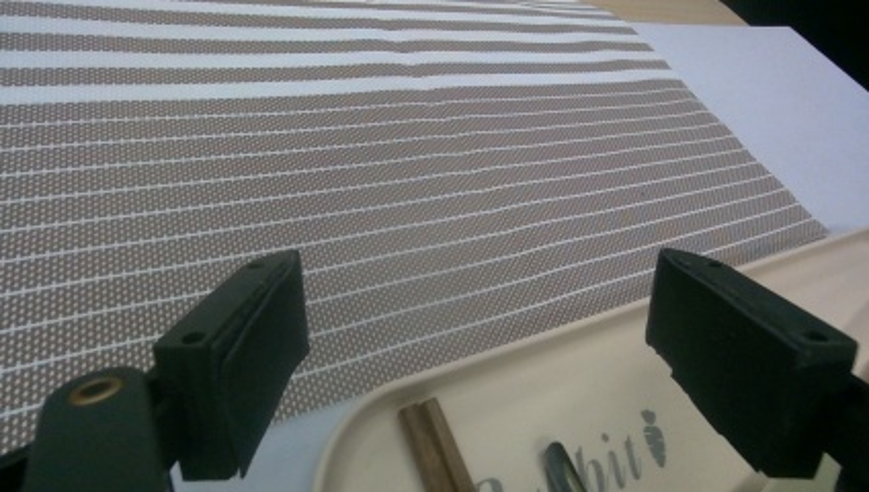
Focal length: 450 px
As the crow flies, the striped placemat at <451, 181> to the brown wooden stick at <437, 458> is 13 centimeters.
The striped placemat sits 22 centimeters from the camera.
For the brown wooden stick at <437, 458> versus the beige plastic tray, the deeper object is the beige plastic tray.
